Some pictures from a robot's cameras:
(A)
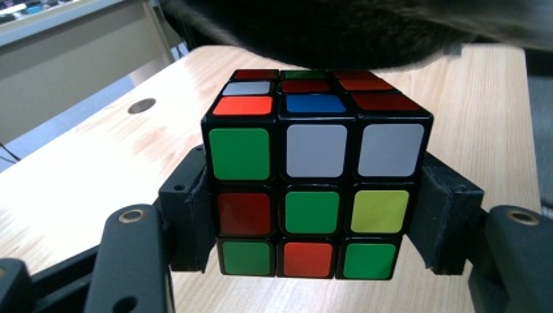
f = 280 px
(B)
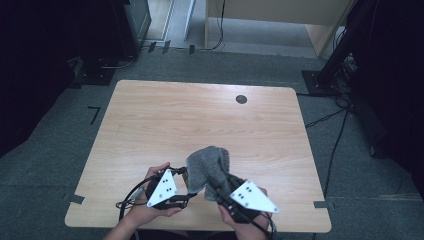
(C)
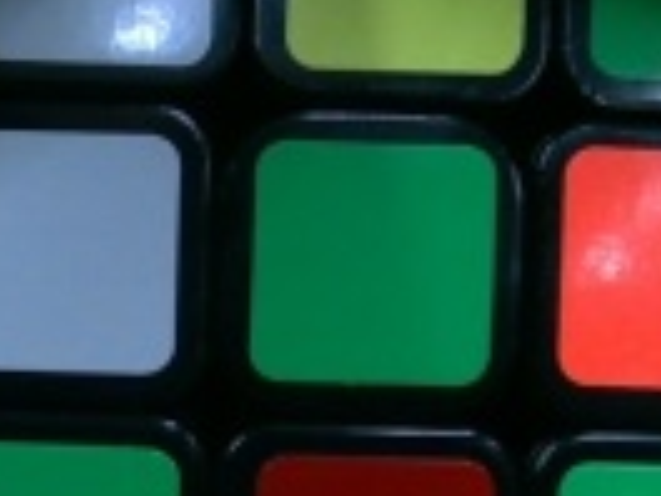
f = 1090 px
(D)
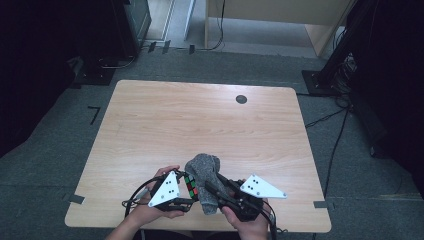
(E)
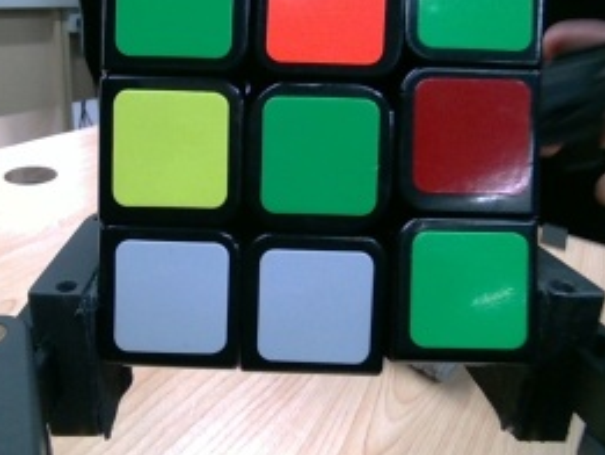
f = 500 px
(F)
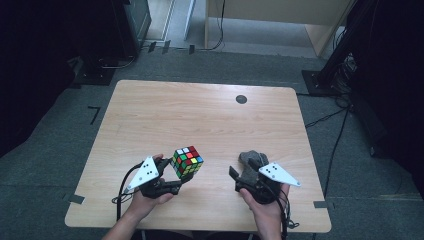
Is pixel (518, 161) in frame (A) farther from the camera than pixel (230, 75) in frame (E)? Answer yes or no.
Yes.

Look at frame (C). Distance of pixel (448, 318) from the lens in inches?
Approximately 3.0 inches.

